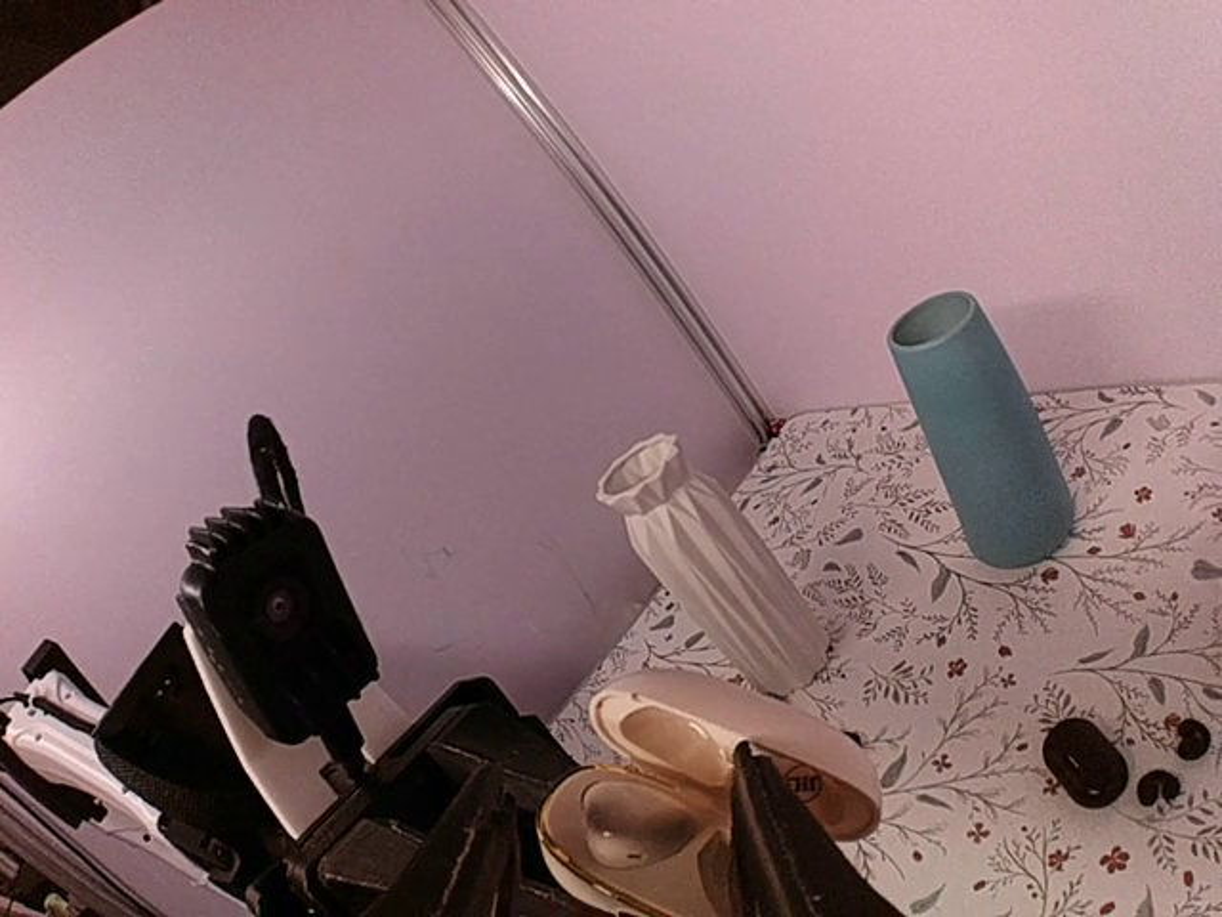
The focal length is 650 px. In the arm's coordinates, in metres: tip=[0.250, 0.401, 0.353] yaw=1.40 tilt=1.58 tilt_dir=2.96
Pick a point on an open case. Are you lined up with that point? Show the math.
Open case: at (659, 812)
Going straight down, the gripper lands at: (654, 811)
Gap right in the picture: about 0.000 m
Gap up in the picture: about 0.001 m
Picture right, in the arm's axes = (cos(yaw), sin(yaw)) = (cos(1.40), sin(1.40)) = (0.170, 0.985)
Picture up, in the arm's axes = (-sin(yaw), cos(yaw)) = (-0.985, 0.170)
Move = gap right * picture right + gap up * picture up = 0.000 * (0.170, 0.985) + 0.001 * (-0.985, 0.170) = (-0.001, 0.000) m
New position = tip + move = (0.250, 0.401) + (-0.001, 0.000) = (0.249, 0.401) m
Distance to move = sqrt((-0.001)^2 + 0.000^2) = 0.001 m
Lined up (within 0.02 m)? 0.001 < 0.02, so yes
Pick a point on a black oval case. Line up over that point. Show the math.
Black oval case: at (1085, 759)
Going straight down, the gripper lands at: (654, 811)
Gap right in the picture: about 0.101 m
Gap up in the picture: about 0.120 m
Picture right, in the arm's axes = (cos(yaw), sin(yaw)) = (cos(1.40), sin(1.40)) = (0.170, 0.985)
Picture up, in the arm's axes = (-sin(yaw), cos(yaw)) = (-0.985, 0.170)
Move = gap right * picture right + gap up * picture up = 0.101 * (0.170, 0.985) + 0.120 * (-0.985, 0.170) = (-0.101, 0.120) m
New position = tip + move = (0.250, 0.401) + (-0.101, 0.120) = (0.149, 0.521) m
Distance to move = sqrt((-0.101)^2 + 0.120^2) = 0.157 m
Already lined up (within 0.02 m)? 0.157 >= 0.02, so no
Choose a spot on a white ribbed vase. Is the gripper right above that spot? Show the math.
White ribbed vase: at (718, 562)
Going straight down, the gripper lands at: (654, 811)
Gap right in the picture: about -0.044 m (measured in the arm's xy plane; from this camera angle, the point appears right of the landing spot)
Gap up in the picture: about 0.320 m
Picture right, in the arm's axes = (cos(yaw), sin(yaw)) = (cos(1.40), sin(1.40)) = (0.170, 0.985)
Picture up, in the arm's axes = (-sin(yaw), cos(yaw)) = (-0.985, 0.170)
Move = gap right * picture right + gap up * picture up = -0.044 * (0.170, 0.985) + 0.320 * (-0.985, 0.170) = (-0.323, 0.011) m
New position = tip + move = (0.250, 0.401) + (-0.323, 0.011) = (-0.073, 0.412) m
Distance to move = sqrt((-0.323)^2 + 0.011^2) = 0.323 m
Lined up (within 0.02 m)? 0.323 >= 0.02, so no
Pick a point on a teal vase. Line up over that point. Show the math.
Teal vase: at (984, 432)
Going straight down, the gripper lands at: (654, 811)
Gap right in the picture: about 0.163 m
Gap up in the picture: about 0.301 m
Picture right, in the arm's axes = (cos(yaw), sin(yaw)) = (cos(1.40), sin(1.40)) = (0.170, 0.985)
Picture up, in the arm's axes = (-sin(yaw), cos(yaw)) = (-0.985, 0.170)
Move = gap right * picture right + gap up * picture up = 0.163 * (0.170, 0.985) + 0.301 * (-0.985, 0.170) = (-0.269, 0.212) m
New position = tip + move = (0.250, 0.401) + (-0.269, 0.212) = (-0.019, 0.613) m
Distance to move = sqrt((-0.269)^2 + 0.212^2) = 0.342 m
Already lined up (within 0.02 m)? 0.342 >= 0.02, so no
